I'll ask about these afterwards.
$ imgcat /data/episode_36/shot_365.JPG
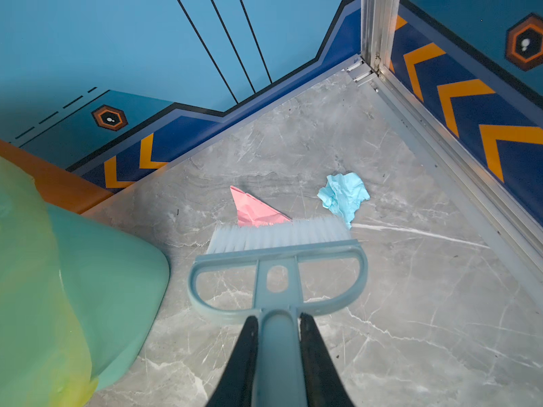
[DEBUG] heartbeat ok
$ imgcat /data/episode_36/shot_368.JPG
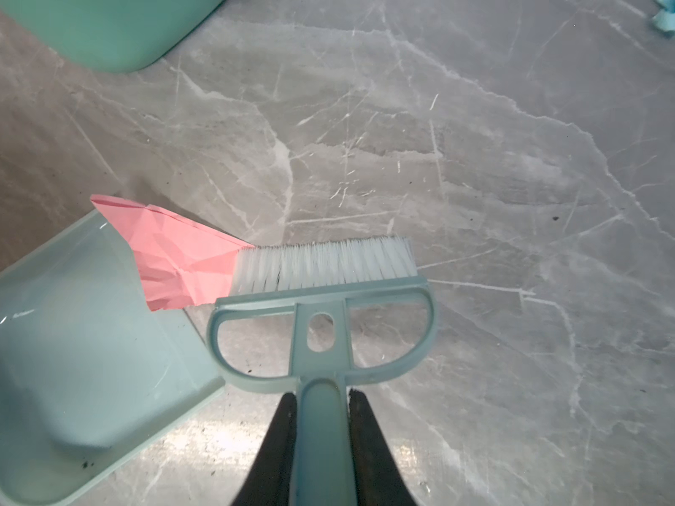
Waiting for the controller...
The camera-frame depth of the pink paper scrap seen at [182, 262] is 17.4 cm.
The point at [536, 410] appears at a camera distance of 17.4 cm.
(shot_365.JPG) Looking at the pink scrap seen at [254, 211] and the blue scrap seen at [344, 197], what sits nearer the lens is the blue scrap.
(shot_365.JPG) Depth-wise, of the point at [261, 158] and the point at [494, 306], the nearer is the point at [494, 306].
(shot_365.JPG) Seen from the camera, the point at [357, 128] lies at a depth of 34.9 cm.
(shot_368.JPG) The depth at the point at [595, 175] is 18.7 cm.
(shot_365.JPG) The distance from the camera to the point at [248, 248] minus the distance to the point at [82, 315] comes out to -8.2 cm.
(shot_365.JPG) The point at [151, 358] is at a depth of 32.8 cm.
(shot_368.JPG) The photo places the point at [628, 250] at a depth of 18.3 cm.
